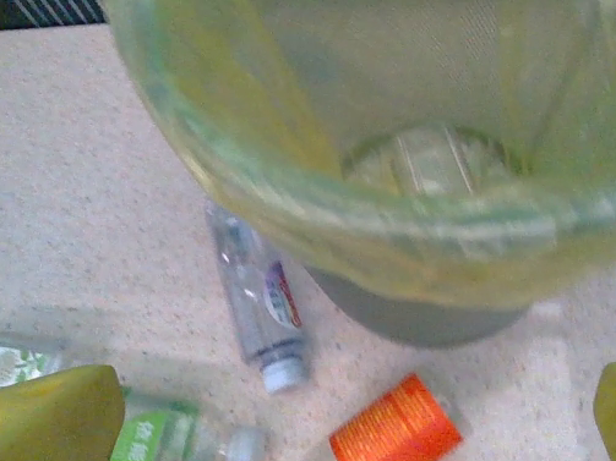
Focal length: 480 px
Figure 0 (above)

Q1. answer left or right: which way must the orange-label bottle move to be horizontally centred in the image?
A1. Left

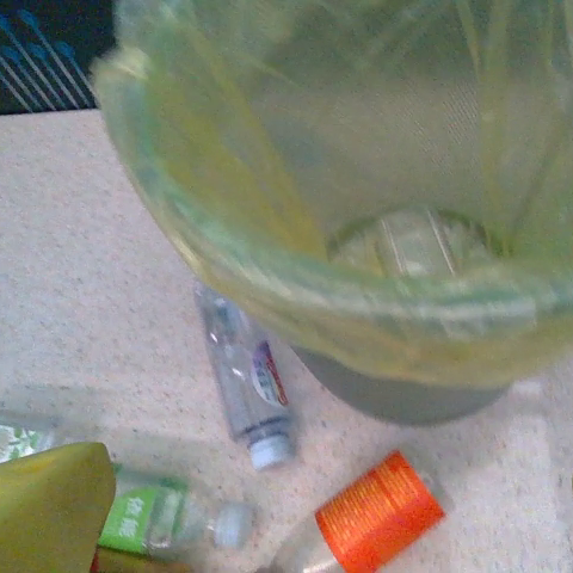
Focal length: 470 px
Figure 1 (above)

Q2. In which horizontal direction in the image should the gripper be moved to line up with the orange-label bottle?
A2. Right

